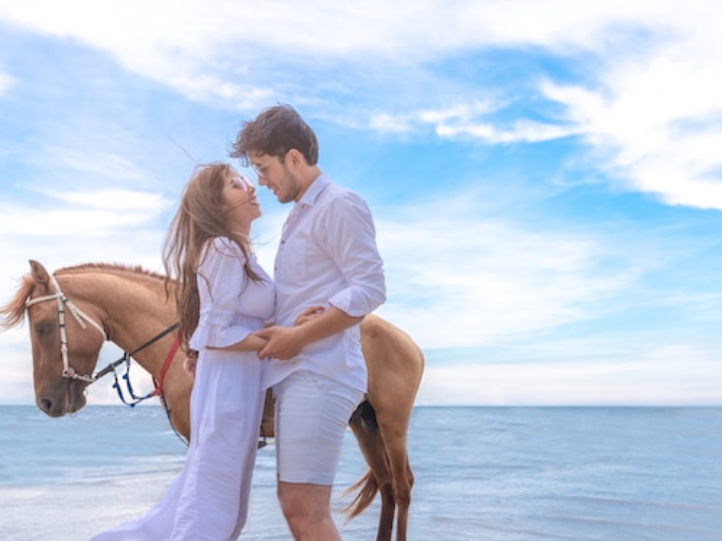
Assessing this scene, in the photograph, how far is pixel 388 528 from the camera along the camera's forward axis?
4.92 metres

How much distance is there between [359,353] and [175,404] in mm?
1600

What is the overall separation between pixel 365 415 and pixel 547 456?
1098cm

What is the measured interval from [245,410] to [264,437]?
44.1 inches

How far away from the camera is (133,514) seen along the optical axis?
288 inches

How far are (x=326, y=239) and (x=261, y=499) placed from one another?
6334 millimetres

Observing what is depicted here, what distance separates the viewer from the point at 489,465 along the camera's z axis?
12.8 m

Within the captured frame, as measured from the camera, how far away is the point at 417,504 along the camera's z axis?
825 centimetres

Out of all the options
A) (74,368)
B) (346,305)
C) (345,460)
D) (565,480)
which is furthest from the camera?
(345,460)

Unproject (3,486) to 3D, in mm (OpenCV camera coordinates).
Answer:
(-4145, 2510, 9856)

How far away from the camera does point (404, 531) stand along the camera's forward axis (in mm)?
4702

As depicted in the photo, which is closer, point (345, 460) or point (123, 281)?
point (123, 281)

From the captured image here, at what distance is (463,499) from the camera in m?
8.62

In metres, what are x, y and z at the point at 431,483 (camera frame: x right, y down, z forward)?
(0.86, 2.60, 10.21)

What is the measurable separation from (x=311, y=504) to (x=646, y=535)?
16.4 ft

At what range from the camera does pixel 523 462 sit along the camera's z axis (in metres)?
13.6

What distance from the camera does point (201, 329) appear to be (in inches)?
98.4

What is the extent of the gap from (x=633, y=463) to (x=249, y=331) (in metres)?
12.2

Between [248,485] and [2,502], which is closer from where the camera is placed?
[248,485]

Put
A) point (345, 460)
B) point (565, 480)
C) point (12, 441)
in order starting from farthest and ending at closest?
point (12, 441) > point (345, 460) > point (565, 480)

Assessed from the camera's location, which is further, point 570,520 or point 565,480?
point 565,480

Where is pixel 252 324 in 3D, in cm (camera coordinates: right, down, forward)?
(-33, 16, 253)

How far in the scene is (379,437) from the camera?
5.06 m
